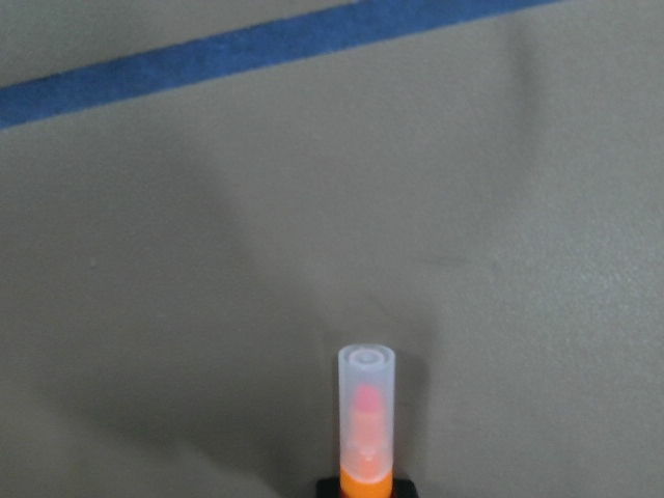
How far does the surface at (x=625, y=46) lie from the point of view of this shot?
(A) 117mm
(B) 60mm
A

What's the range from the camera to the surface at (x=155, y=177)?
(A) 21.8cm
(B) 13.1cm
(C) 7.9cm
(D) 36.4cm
B

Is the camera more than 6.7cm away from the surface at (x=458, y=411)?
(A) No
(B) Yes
B

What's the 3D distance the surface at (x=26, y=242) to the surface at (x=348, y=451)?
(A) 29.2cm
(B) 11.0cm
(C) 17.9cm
B

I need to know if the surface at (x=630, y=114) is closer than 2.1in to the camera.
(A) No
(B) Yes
A

